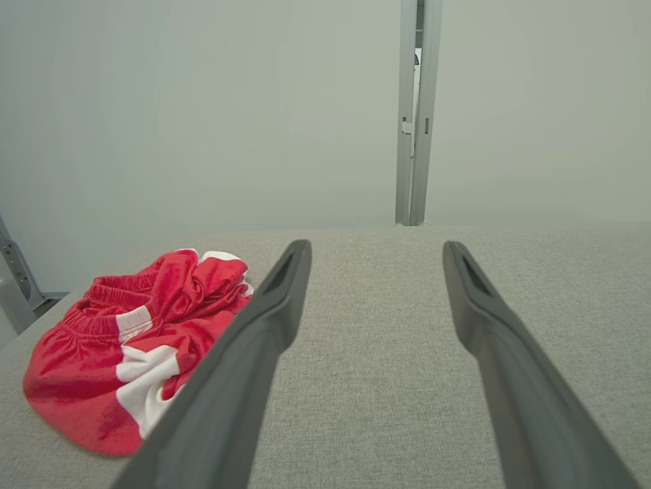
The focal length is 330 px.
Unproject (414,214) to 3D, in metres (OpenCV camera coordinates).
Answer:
(0.231, -0.079, 0.833)

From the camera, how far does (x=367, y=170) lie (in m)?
0.789

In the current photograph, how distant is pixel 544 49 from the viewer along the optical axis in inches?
25.04

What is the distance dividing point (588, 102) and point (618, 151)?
0.162 metres

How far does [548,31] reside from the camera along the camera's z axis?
621 millimetres

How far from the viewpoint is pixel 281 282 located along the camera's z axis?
9.0 centimetres

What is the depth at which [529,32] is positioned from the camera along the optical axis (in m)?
0.625

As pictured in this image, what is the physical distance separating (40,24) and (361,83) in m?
0.664

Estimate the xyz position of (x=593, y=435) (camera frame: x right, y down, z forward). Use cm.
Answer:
(4.4, 3.2, 4.9)

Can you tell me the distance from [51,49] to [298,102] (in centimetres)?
51.5

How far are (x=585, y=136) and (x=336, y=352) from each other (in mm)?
827

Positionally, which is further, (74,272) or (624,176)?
(74,272)

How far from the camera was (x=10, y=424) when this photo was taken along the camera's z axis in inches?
10.55

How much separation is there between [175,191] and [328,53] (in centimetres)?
48.3

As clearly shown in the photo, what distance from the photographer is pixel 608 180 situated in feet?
2.475

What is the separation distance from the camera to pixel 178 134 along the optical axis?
0.778m

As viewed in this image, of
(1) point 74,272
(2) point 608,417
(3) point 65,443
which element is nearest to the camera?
(2) point 608,417

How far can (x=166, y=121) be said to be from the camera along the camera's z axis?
0.765m

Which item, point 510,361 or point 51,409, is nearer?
point 510,361

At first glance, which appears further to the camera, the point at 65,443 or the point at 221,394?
the point at 65,443

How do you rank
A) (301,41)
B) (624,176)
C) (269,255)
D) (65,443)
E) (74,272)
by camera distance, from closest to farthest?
1. (65,443)
2. (269,255)
3. (301,41)
4. (624,176)
5. (74,272)

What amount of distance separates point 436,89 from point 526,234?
0.407 meters

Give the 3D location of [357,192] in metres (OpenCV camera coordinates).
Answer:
(0.081, -0.130, 0.816)
